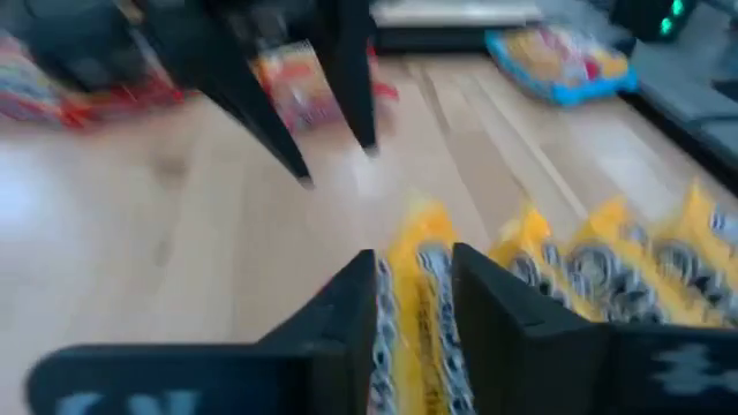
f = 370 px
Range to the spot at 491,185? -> 324 millimeters
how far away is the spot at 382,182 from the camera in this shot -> 319 millimeters
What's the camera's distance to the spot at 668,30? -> 2632 millimeters
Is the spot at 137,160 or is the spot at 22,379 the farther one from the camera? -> The spot at 137,160
